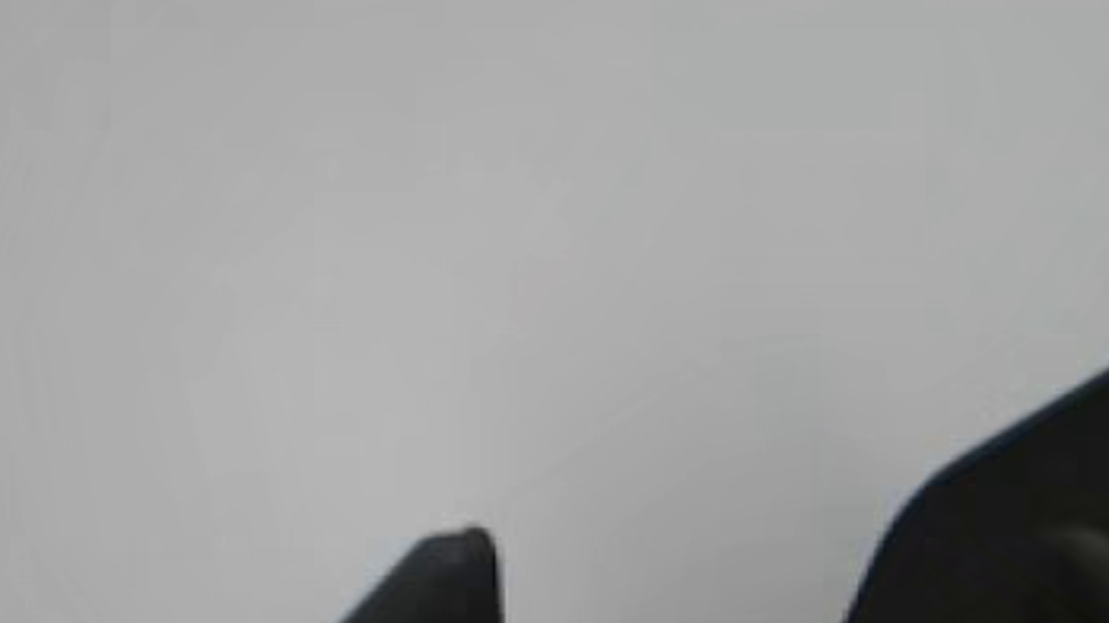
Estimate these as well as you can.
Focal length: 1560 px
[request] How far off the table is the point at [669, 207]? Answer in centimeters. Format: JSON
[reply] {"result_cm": 0.0}
